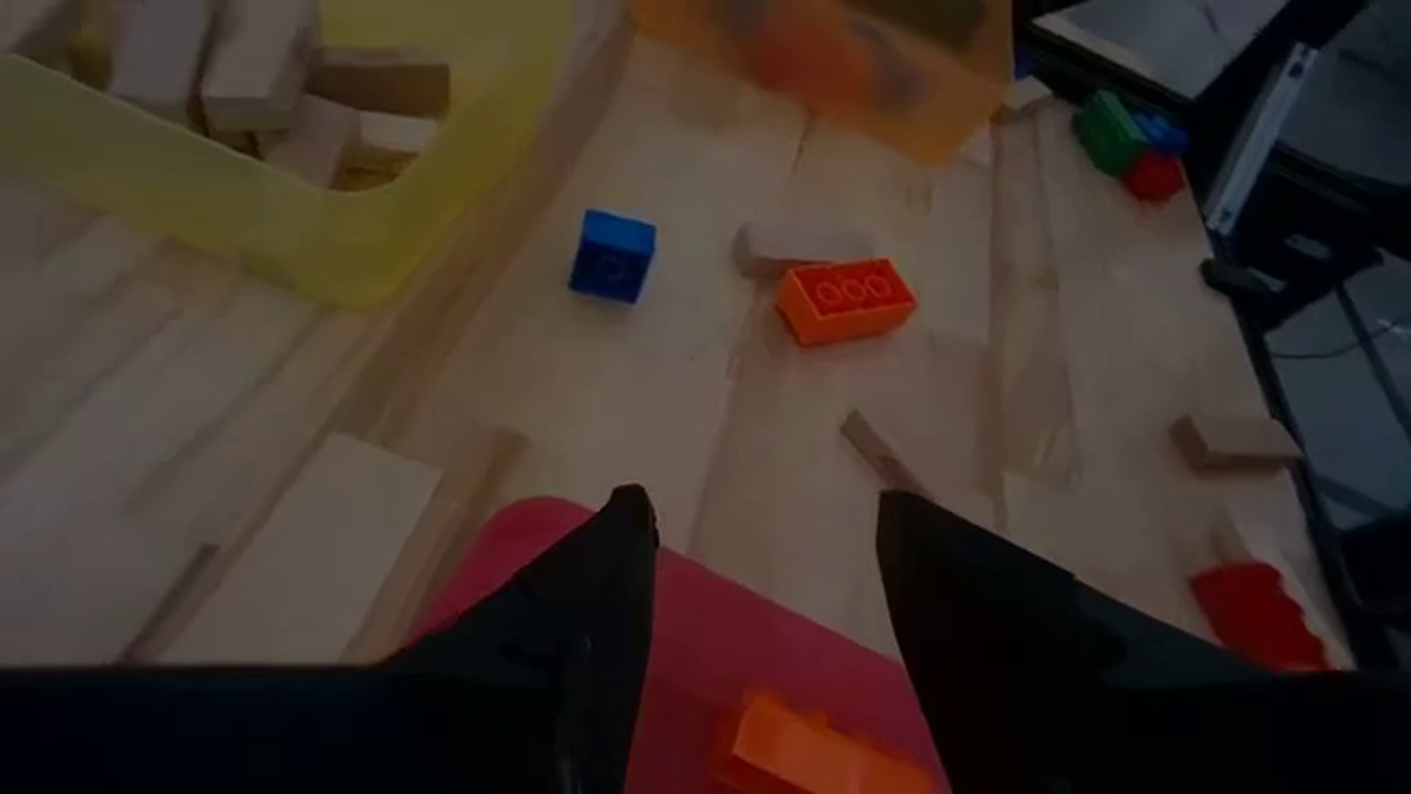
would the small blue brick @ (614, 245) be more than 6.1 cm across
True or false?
false
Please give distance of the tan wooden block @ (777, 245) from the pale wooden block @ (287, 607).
26.4 cm
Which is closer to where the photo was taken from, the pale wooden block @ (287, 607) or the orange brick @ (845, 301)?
the pale wooden block
